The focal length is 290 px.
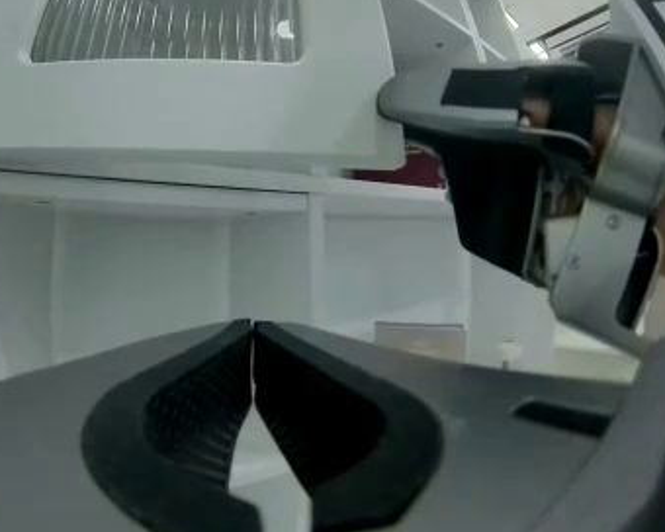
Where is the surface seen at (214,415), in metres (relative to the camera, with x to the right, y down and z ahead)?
(-0.035, 0.051, 0.091)

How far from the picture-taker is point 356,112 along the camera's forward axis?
0.156 meters

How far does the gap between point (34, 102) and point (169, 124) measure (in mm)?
88

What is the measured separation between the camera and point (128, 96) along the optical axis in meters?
0.113

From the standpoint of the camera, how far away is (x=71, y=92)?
10.0 cm

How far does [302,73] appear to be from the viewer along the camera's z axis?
0.470 feet

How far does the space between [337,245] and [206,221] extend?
26.1 centimetres

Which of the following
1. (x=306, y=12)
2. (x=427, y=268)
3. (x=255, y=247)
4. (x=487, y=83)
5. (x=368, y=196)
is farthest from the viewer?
(x=427, y=268)

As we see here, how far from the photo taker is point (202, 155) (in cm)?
13.7

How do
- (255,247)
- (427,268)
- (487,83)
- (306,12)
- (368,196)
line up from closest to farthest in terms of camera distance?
1. (487,83)
2. (306,12)
3. (368,196)
4. (255,247)
5. (427,268)

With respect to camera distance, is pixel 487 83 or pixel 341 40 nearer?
pixel 487 83

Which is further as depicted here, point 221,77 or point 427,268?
point 427,268

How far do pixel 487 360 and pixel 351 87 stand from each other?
3.048 feet

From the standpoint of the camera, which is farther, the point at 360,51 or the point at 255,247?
the point at 255,247

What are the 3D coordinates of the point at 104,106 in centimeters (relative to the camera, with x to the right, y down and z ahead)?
(-12.0, -8.0, 11.0)

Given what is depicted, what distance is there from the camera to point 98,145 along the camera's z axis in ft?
0.374

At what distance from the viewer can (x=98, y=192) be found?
15.1 centimetres

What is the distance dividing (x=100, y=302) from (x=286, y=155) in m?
0.377

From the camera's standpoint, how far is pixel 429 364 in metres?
0.088

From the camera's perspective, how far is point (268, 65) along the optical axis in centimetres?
13.7

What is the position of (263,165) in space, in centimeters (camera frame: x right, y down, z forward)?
(-3.7, -5.4, 15.1)

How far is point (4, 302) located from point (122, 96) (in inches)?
8.07

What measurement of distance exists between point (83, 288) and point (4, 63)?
0.331 metres
